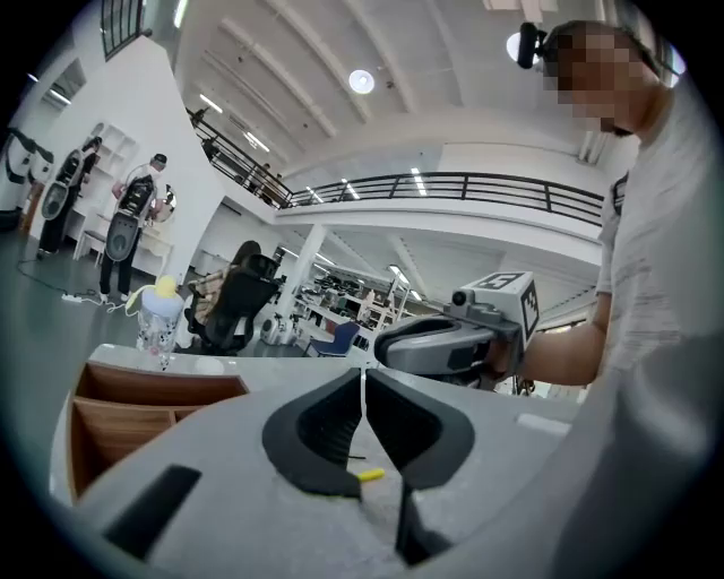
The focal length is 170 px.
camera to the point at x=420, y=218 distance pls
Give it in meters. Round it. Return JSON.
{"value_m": 2.3}

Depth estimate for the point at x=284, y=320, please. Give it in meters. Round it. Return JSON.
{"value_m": 2.6}

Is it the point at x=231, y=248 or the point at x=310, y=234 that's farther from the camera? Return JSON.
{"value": "point at x=231, y=248"}

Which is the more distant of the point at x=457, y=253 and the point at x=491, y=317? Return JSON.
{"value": "point at x=457, y=253"}

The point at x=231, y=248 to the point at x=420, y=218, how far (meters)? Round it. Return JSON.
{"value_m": 5.1}

